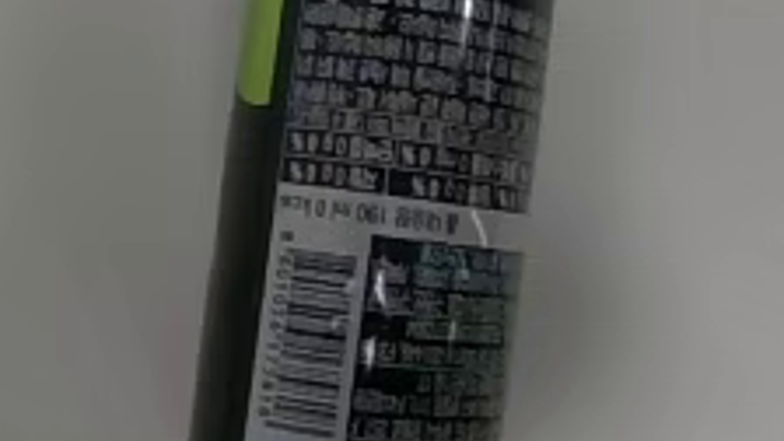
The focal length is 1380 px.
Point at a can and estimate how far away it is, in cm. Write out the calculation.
Position in the image: (386, 117)
Edge pixels: (222, 207), (524, 245)
Size in pixels = √((524 - 222)² + (245 - 207)²) = 304 px
Physical size ≈ 4.9 cm
Depth = focal length · physical size / size in pixels = 1380 · 4.9 / 304 = 22.2 cm
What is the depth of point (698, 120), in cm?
24.7
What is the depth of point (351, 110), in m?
0.210
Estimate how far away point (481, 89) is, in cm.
21.4
